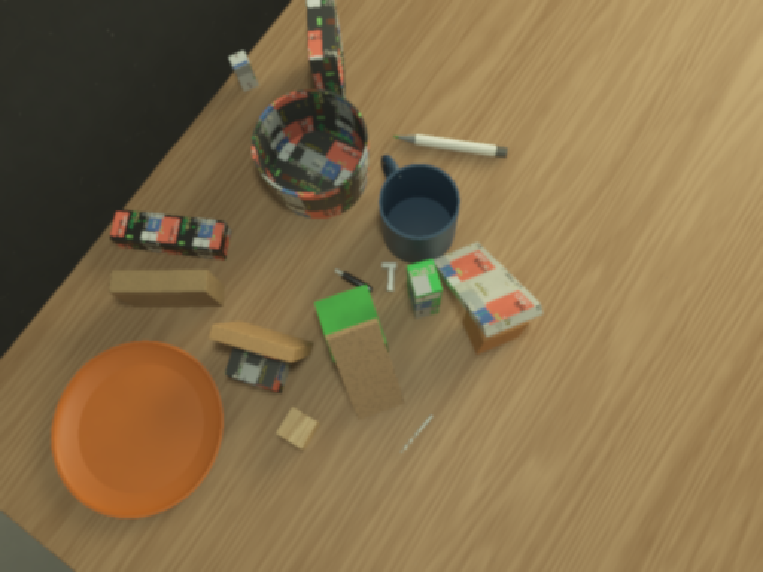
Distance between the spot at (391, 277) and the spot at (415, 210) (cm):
8.8
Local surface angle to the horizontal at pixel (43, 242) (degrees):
90
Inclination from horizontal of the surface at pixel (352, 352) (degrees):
49
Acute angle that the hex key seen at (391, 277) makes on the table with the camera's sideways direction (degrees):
87
